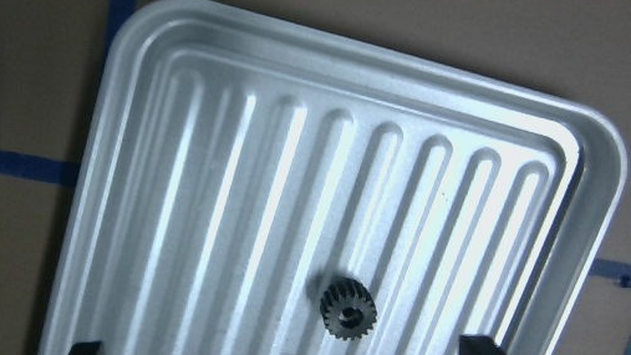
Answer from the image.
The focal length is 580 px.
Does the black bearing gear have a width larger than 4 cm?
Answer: No.
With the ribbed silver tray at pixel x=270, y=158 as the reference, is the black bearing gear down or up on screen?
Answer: Down.
